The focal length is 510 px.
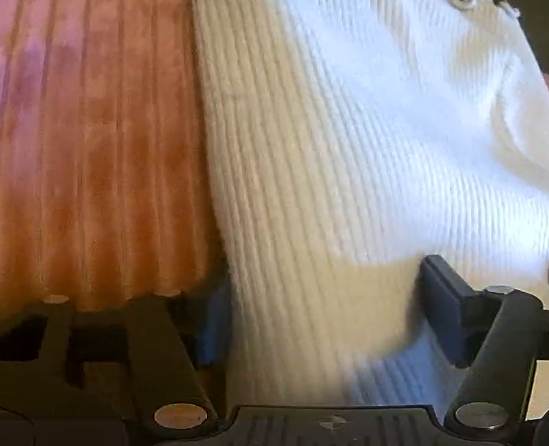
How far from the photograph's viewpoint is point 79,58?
0.140 meters

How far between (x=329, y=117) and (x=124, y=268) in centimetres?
7.0

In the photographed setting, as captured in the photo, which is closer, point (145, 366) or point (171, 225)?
point (145, 366)

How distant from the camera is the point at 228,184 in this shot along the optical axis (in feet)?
0.448

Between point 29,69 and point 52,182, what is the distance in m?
0.036

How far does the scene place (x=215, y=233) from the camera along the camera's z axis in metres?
0.145

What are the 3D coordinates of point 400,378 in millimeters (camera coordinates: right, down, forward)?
(30, 39, 119)

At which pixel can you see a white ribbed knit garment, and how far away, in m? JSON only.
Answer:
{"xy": [364, 117], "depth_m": 0.146}

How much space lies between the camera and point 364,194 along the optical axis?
13.5 cm

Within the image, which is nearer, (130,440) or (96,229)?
(130,440)

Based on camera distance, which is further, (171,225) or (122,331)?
(171,225)

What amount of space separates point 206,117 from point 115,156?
2.9 centimetres

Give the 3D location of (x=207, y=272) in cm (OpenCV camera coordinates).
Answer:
(-1.8, 1.4, 13.8)

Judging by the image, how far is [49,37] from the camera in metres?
0.137

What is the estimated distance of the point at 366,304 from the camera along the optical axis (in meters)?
0.123

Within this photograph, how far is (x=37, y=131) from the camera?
5.07 inches

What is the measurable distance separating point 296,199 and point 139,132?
0.051 m

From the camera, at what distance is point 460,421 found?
0.064 m
